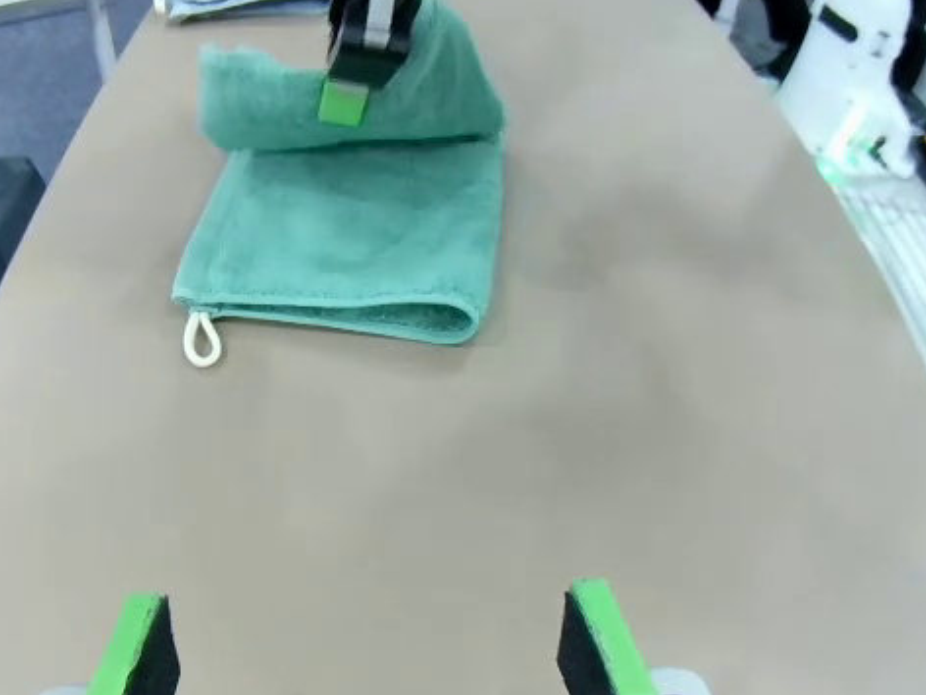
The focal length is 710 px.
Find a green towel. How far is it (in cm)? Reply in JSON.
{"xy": [361, 230], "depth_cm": 40.7}
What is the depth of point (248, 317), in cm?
37.7
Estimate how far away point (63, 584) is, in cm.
29.1
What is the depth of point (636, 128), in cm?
49.2
